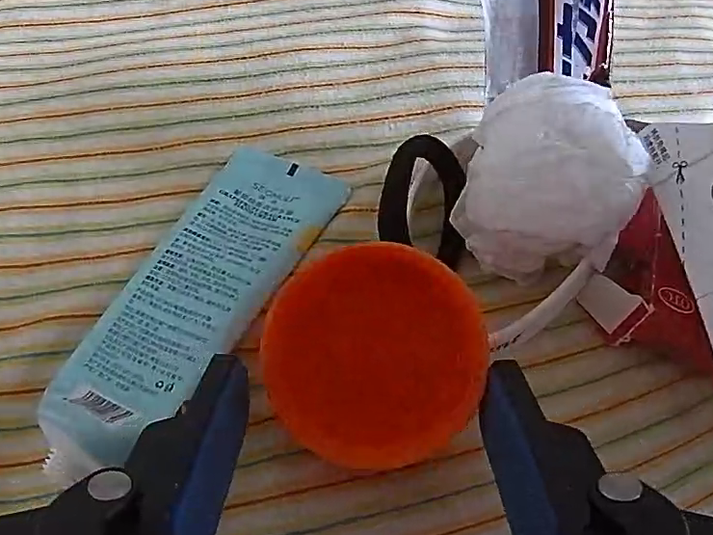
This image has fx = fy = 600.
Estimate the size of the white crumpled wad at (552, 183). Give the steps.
Actual size ≈ 5.3 cm
Opposite edges: (526, 281), (581, 80)
Size in the image = √((581 - 526)² + (281 - 80)²) = 208 px
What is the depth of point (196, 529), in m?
0.077
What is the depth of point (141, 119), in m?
0.173
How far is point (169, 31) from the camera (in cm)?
19.6
